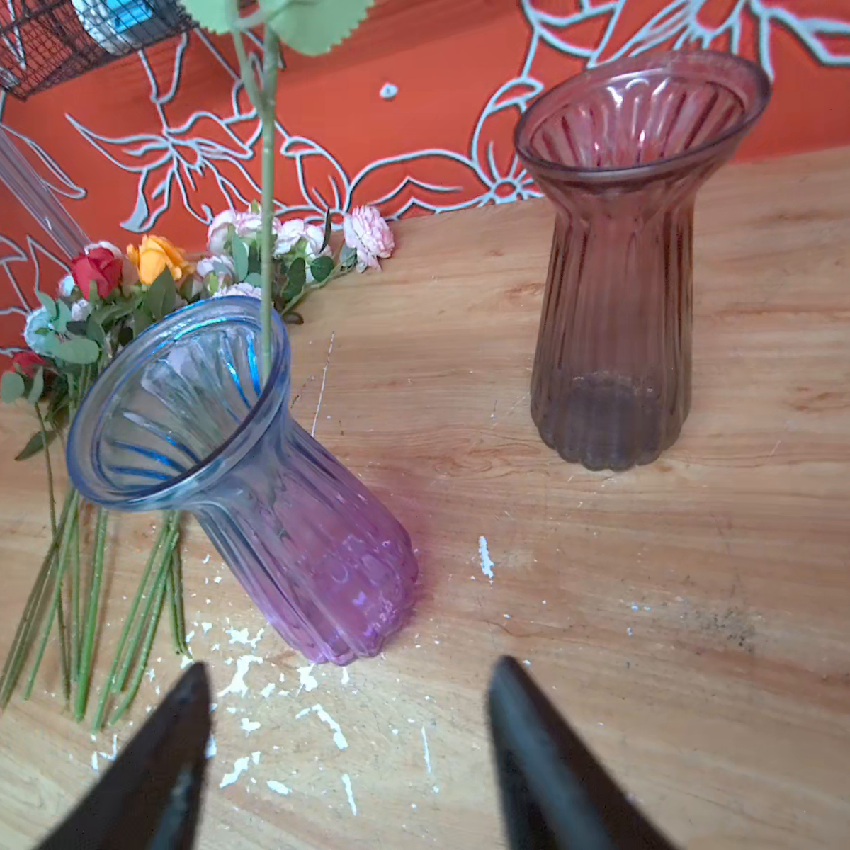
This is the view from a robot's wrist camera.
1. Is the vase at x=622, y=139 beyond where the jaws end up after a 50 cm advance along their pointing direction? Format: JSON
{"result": false}
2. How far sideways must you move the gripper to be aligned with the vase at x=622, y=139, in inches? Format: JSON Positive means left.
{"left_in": -5.4}
